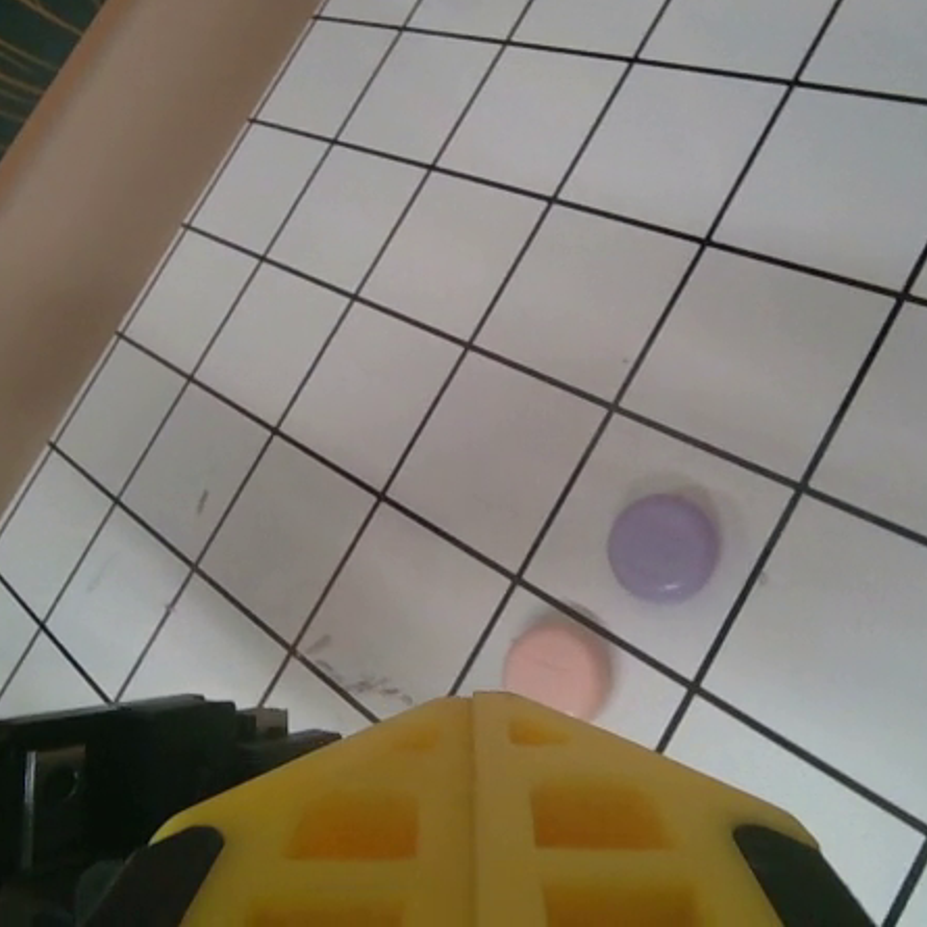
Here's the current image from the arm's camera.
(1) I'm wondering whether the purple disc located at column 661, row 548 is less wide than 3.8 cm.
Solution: Nope.
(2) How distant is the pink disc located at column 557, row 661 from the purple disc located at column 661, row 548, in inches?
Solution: I get 2.7 in.
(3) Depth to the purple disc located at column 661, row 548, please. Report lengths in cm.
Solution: The depth is 36.5 cm.
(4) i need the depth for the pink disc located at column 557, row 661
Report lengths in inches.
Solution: Looks like 14.5 in.
